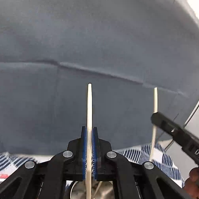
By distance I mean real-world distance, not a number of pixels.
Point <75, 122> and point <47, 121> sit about 0.070 meters from each other.
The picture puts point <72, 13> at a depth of 0.157 meters.
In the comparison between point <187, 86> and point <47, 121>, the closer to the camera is point <47, 121>.
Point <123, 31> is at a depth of 0.205 meters.
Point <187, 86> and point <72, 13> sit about 0.484 meters from each other.
